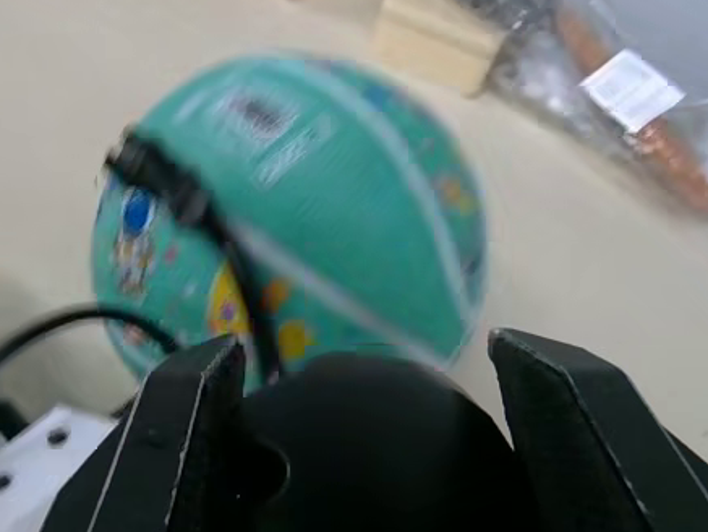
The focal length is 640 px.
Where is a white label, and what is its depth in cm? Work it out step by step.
Pixel: (626, 88)
Opposite edges: (603, 66), (659, 115)
Size in pixels = sqrt((659 - 603)**2 + (115 - 66)**2) = 74 px
Real size ~ 6.1 cm
Distance from the camera = focal length * real size / size in pixels = 640 * 6.1 / 74 = 52.8 cm
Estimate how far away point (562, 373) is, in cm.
7.3
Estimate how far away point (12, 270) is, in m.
0.346
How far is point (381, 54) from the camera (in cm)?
54.8
